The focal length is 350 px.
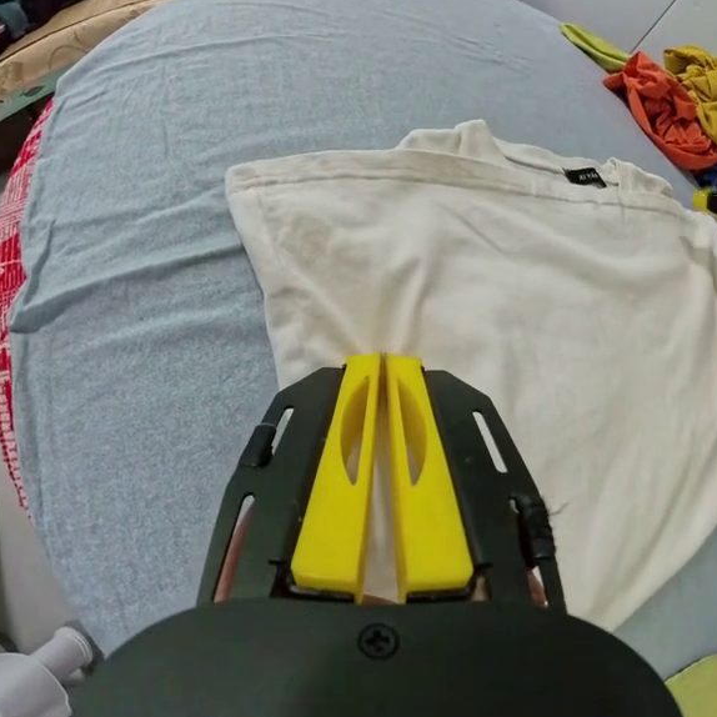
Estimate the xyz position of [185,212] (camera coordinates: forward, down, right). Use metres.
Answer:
(0.240, -0.111, -0.133)

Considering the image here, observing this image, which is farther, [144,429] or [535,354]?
[535,354]

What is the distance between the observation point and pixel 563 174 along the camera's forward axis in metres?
0.345

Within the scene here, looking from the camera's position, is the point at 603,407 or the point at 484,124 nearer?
the point at 603,407

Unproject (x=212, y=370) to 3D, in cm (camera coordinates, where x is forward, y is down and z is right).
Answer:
(21.1, 0.7, -9.1)

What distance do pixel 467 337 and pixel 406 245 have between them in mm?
78

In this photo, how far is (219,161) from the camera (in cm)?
26.3

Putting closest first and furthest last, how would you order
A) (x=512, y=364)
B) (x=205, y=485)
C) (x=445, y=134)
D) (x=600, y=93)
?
(x=205, y=485), (x=512, y=364), (x=445, y=134), (x=600, y=93)

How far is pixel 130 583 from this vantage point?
0.160 metres

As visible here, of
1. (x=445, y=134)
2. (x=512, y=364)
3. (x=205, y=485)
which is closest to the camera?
(x=205, y=485)

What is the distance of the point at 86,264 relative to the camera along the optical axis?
21.3 cm

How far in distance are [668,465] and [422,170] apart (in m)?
0.351

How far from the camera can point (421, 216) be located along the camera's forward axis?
0.254 metres

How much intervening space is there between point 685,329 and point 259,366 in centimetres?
46.4

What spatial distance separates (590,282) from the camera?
283 millimetres

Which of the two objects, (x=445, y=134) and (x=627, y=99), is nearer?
(x=445, y=134)

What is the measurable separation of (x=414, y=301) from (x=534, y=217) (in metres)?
0.173

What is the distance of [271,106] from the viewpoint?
297 mm

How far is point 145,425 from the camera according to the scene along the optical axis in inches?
7.60

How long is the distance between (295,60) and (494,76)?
29.8cm

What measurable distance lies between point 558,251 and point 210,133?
1.117ft

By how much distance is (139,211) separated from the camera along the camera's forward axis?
9.22 inches

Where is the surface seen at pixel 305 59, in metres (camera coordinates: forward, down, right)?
(0.337, -0.362, -0.069)
